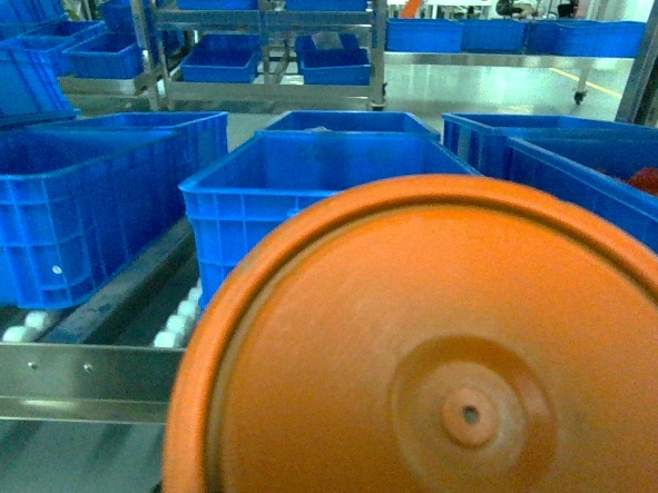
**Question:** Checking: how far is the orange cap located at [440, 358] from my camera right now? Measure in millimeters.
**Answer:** 114 mm.

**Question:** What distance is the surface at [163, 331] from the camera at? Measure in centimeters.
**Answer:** Looks like 55.1 cm.

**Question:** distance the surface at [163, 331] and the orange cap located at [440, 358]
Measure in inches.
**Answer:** Somewhere around 19.7 in.

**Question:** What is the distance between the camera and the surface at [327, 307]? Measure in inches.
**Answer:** The camera is 4.9 in from the surface at [327, 307].

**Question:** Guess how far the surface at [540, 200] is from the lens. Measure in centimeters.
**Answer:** I'd estimate 13.6 cm.

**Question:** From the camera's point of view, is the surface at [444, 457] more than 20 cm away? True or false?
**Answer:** false

